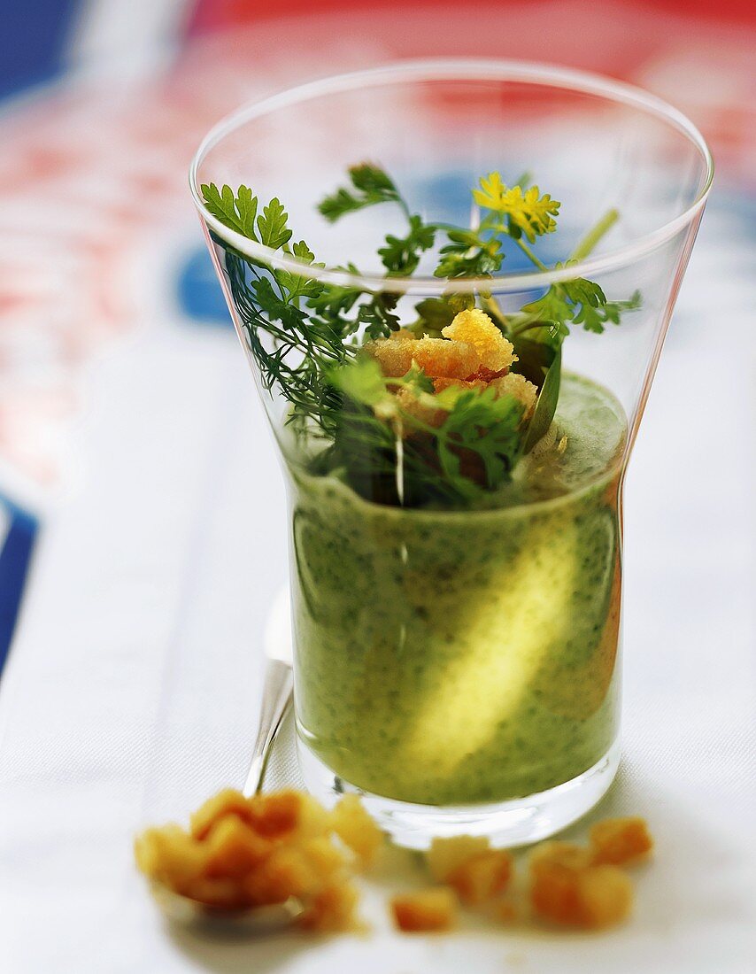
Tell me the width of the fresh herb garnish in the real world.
4.5 cm or so.
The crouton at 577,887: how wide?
The crouton at 577,887: about 1.0 cm.
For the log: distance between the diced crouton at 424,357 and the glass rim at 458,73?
About 6.1 cm.
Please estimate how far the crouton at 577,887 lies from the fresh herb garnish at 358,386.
About 7.6 cm, straight-line.
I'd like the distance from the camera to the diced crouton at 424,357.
Approximately 26.2 cm.
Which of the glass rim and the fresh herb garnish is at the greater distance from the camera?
Probably the glass rim.
